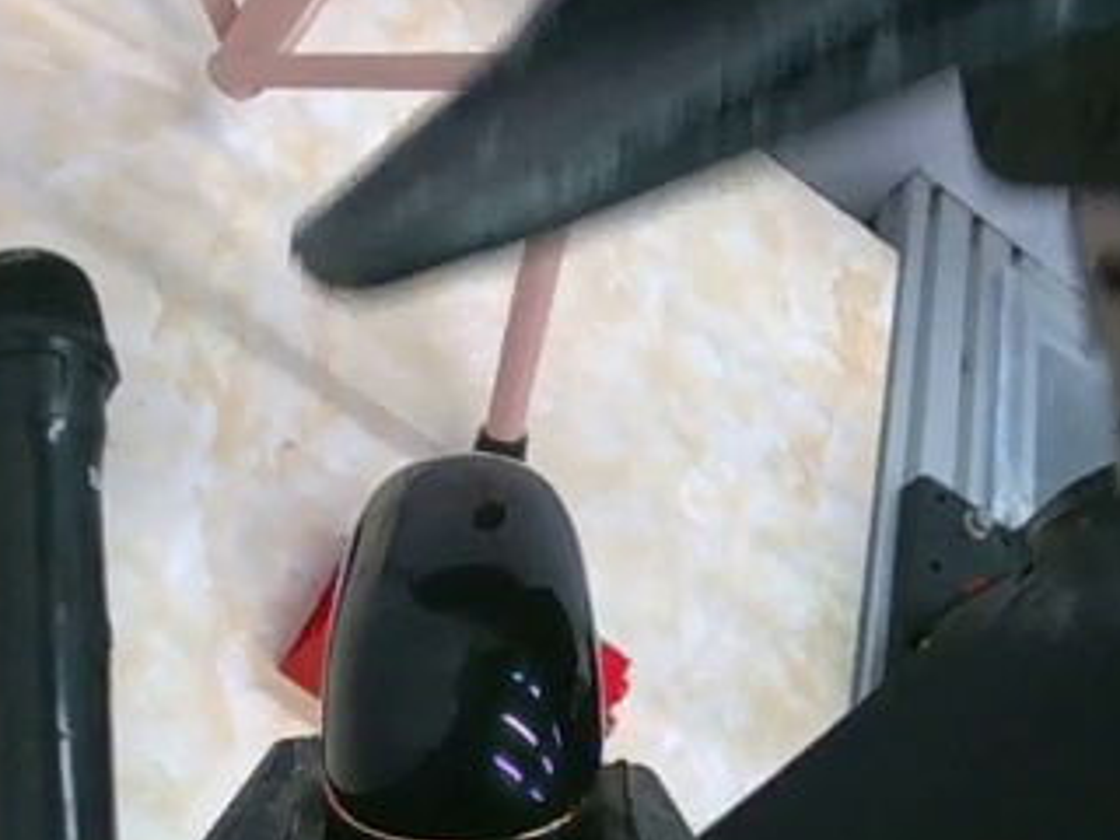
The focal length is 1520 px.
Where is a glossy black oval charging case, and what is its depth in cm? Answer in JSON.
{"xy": [467, 673], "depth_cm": 11.5}
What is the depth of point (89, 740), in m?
0.39
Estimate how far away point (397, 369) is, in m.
0.55
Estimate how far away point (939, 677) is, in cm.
18.3
